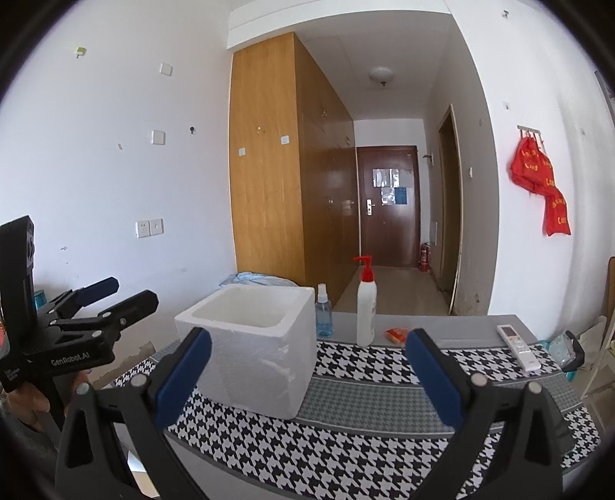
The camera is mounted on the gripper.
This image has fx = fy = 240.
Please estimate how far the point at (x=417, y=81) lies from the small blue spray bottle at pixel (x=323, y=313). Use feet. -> 9.5
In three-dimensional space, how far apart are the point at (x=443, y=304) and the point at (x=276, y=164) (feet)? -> 7.2
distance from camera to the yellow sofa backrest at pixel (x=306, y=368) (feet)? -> not visible
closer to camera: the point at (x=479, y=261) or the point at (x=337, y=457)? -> point at (x=337, y=457)
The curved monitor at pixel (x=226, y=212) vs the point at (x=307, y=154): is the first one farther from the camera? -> no curved monitor in view
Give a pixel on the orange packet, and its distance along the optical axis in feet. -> (x=396, y=334), 1.6 feet
